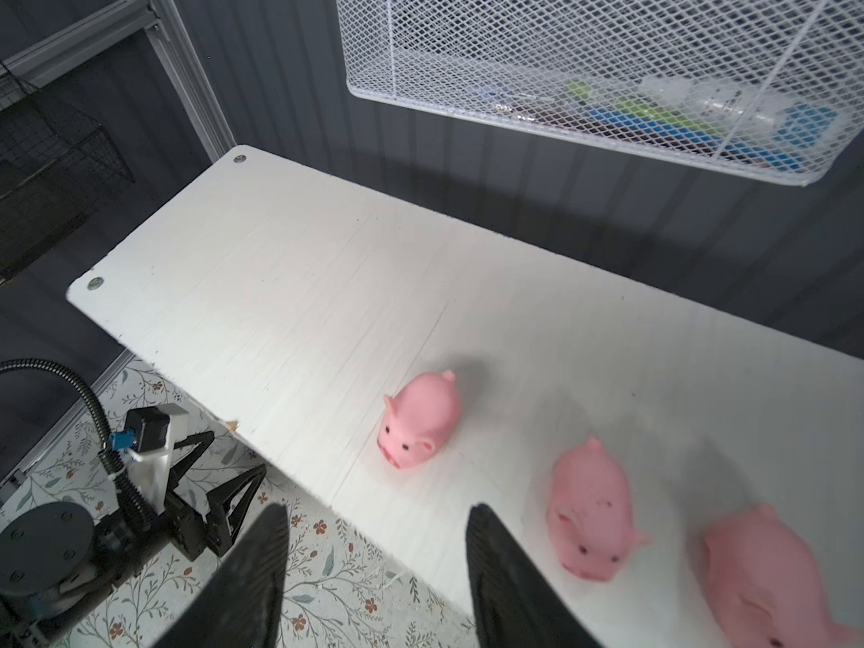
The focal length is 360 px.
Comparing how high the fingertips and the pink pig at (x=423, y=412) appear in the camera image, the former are lower.
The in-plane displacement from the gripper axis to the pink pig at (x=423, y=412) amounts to 0.02 meters right and 0.03 meters down.
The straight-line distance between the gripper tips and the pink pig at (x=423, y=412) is 0.08 meters.
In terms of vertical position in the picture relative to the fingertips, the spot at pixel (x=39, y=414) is further up.
